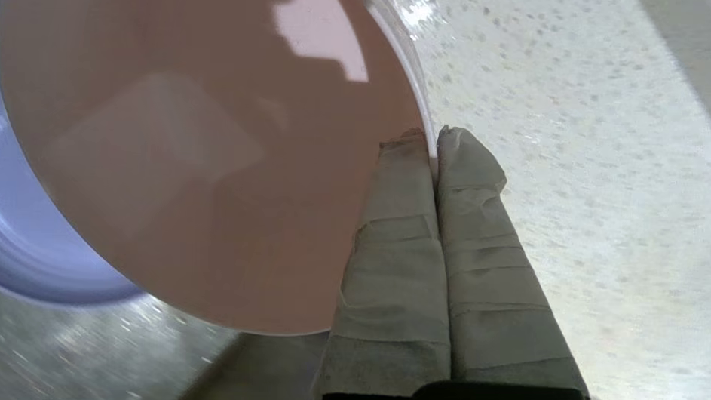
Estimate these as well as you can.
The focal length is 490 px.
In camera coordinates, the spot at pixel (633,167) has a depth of 10.9 inches.
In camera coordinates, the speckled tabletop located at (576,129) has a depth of 10.4 inches.
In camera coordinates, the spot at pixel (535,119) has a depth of 10.3 inches.
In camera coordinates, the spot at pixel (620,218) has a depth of 11.2 inches.
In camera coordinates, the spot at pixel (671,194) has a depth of 11.3 inches.
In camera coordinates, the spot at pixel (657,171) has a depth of 11.1 inches.
